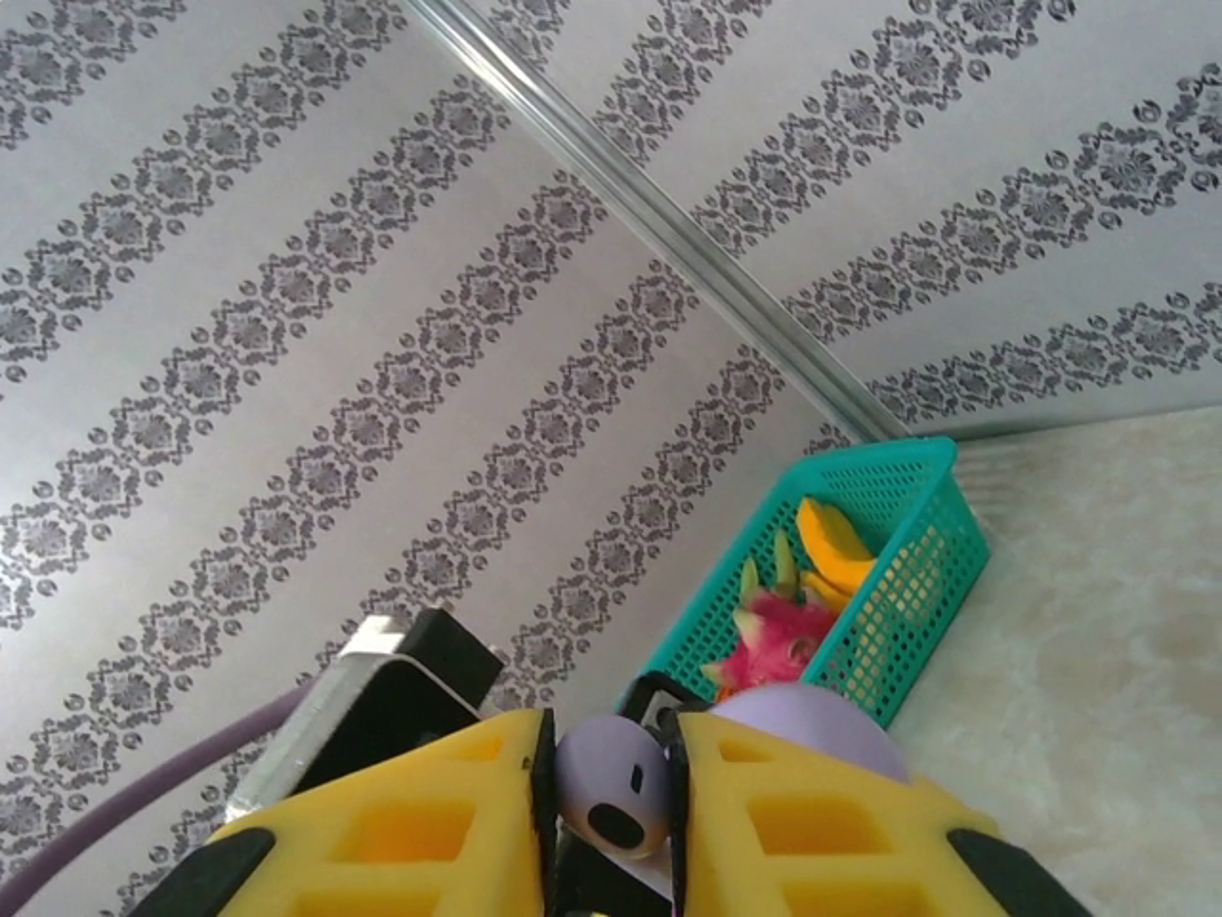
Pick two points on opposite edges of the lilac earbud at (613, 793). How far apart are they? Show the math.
True size ≈ 1.7 cm
Edges: (608, 715), (618, 854)
Size in pixels = √((618 - 608)² + (854 - 715)²) = 139 px
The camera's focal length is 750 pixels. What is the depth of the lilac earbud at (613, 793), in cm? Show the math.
Depth = focal length × true size / size in pixels = 750 × 1.7 / 139 = 9.2 cm
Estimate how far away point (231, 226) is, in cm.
68.5
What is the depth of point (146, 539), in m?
0.648
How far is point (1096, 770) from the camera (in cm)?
43.7
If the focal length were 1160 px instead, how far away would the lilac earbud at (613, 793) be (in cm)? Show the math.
Depth = focal length × true size / size in pixels = 1160 × 1.7 / 139 = 14.2 cm
